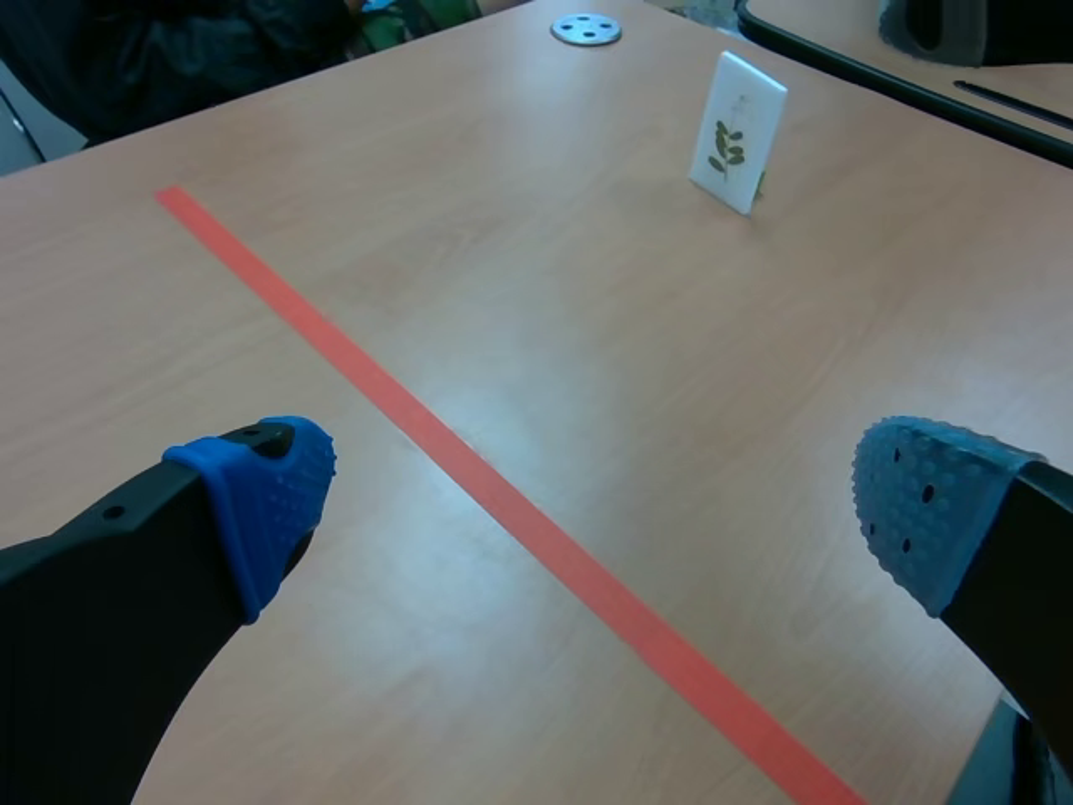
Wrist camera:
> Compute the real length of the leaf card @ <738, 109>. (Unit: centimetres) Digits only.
9.1
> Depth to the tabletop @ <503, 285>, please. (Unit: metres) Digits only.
0.430
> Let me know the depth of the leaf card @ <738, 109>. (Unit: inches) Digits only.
18.0
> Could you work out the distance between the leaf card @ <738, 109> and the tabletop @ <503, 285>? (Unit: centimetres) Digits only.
21.0
